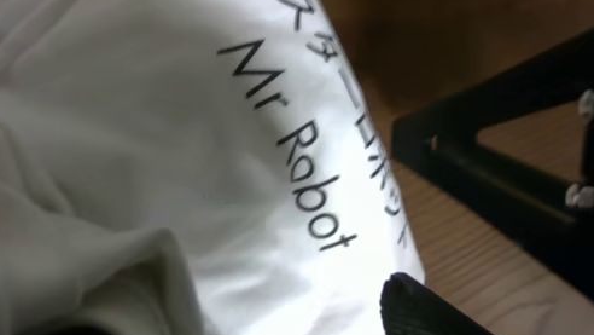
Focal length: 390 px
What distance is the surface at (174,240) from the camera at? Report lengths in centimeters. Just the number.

12.5

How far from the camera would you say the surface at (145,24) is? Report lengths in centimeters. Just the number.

12.6

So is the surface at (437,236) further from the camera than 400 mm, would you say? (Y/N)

N

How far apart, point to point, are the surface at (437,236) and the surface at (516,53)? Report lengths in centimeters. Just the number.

12.5

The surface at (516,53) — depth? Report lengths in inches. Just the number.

9.6

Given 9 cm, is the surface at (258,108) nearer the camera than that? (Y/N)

N

